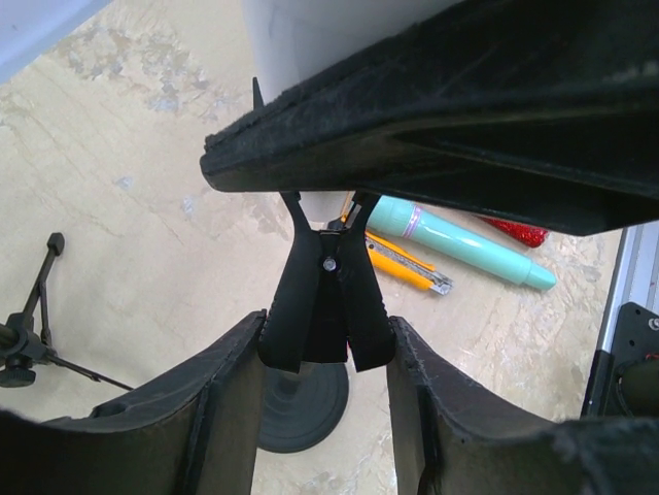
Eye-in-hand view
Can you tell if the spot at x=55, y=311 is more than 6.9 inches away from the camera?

yes

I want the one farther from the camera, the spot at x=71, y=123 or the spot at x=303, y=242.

spot at x=71, y=123

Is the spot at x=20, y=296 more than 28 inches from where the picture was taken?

no

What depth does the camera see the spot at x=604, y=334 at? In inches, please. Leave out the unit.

18.4

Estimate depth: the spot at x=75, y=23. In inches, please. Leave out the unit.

21.6

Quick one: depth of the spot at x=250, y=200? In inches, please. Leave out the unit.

18.8

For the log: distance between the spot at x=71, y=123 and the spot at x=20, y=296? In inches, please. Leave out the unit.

7.7

